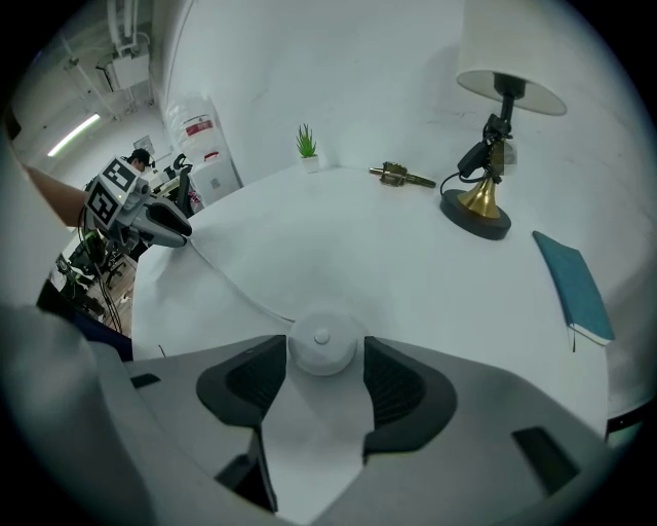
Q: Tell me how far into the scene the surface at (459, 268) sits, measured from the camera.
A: ~15.3 centimeters
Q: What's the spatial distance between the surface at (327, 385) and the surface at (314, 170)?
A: ~48.9 centimeters
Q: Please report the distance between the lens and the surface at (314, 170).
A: ~42.4 centimeters
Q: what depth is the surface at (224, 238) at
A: ~24.4 centimeters
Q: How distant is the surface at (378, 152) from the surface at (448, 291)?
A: ~37.0 centimeters
